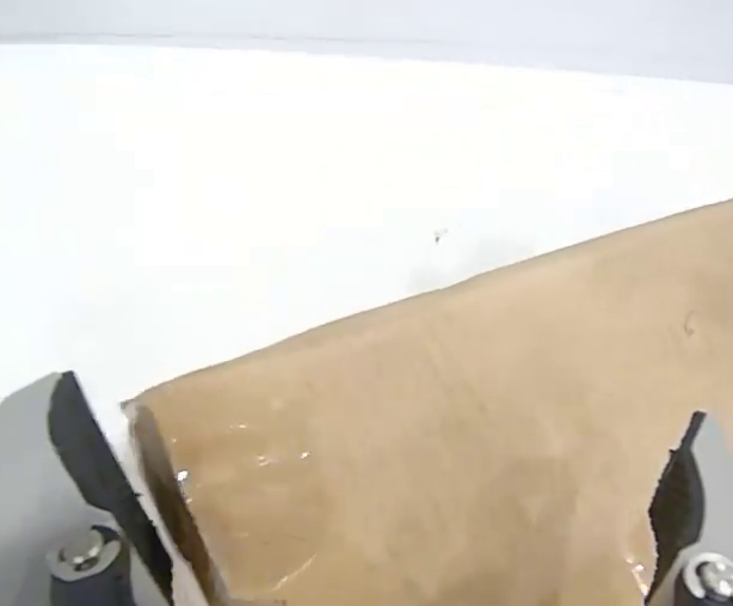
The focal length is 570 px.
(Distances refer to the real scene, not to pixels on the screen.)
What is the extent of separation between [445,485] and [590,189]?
1.263 ft

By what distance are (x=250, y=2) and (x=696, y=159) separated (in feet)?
3.663

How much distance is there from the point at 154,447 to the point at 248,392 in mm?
22

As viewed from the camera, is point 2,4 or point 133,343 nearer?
point 133,343

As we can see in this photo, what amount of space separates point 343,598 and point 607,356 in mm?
103

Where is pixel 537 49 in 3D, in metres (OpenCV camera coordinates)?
(0.484, -0.709, 1.691)

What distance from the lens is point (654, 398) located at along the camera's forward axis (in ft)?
0.529

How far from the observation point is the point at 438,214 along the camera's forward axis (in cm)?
38.1

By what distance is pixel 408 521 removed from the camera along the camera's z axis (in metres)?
0.119

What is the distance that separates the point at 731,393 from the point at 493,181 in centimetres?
26.7

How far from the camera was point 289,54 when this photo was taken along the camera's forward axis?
0.387 m

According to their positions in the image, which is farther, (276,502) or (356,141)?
(356,141)

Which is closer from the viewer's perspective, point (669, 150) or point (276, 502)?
point (276, 502)

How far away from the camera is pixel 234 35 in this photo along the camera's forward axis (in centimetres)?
130.2

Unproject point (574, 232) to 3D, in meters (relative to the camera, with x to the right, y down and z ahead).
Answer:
(0.154, -0.052, 0.426)

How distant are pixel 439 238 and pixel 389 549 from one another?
10.90 inches

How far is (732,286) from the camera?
0.193 m

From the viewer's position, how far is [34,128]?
30.3 cm

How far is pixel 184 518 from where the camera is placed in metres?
0.108

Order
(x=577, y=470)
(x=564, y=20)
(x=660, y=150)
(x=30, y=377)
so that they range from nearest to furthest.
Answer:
(x=577, y=470) → (x=30, y=377) → (x=660, y=150) → (x=564, y=20)

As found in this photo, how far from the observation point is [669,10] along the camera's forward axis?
2.061m

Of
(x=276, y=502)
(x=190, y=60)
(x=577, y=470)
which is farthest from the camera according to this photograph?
(x=190, y=60)

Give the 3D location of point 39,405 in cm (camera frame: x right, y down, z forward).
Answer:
(-5.3, 1.7, 9.4)
